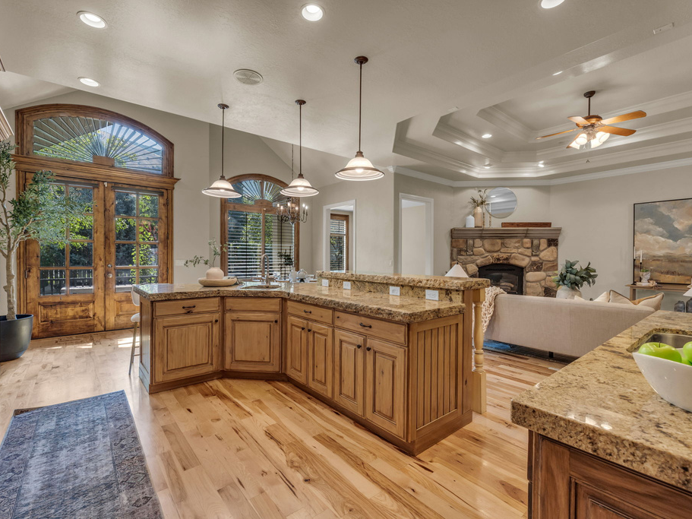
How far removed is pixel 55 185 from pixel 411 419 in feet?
18.5

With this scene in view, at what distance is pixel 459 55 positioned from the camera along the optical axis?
9.12 ft

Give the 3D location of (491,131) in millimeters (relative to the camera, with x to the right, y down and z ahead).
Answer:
(2194, -1937, 5152)

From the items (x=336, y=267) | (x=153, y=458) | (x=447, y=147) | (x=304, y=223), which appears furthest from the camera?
(x=336, y=267)

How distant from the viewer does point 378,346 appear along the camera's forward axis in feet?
7.20

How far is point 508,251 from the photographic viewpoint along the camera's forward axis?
665 cm

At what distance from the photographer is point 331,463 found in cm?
197

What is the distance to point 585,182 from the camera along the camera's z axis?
20.7 feet

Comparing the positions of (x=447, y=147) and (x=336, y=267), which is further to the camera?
(x=336, y=267)

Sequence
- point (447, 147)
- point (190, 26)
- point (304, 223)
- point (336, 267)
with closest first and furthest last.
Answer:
point (190, 26) → point (447, 147) → point (304, 223) → point (336, 267)

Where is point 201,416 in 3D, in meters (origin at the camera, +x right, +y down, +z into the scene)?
(-1.07, 1.16, 2.50)

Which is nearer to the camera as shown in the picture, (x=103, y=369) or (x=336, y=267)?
(x=103, y=369)

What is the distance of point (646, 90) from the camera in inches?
163

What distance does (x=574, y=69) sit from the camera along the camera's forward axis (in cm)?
300

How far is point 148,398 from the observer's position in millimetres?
2819

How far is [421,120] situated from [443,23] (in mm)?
1879

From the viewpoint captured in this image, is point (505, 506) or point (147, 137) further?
point (147, 137)

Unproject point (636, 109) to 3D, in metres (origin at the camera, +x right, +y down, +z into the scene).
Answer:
(3.88, -2.00, 4.59)

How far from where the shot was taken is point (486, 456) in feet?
6.79

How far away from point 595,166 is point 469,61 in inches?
168

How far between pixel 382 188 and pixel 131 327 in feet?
15.3

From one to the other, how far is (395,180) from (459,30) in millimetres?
3209

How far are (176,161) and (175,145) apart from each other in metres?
0.28
